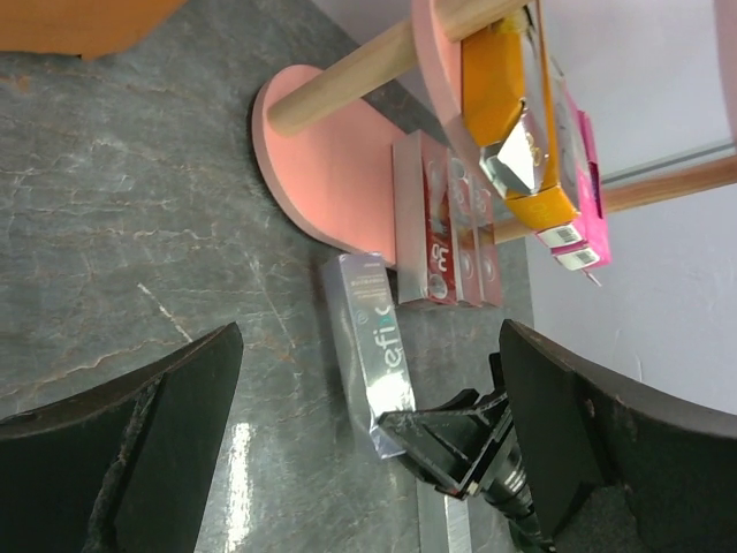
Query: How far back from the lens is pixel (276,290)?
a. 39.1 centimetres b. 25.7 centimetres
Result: a. 39.1 centimetres
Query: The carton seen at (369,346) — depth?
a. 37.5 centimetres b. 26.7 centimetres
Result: a. 37.5 centimetres
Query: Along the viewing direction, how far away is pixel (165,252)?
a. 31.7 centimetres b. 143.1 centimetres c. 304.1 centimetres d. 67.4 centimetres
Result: a. 31.7 centimetres
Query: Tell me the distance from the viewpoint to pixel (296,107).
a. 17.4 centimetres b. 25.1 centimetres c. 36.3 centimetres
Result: c. 36.3 centimetres
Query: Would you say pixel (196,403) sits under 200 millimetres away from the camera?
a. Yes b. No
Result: a. Yes
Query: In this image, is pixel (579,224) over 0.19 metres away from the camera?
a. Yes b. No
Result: a. Yes
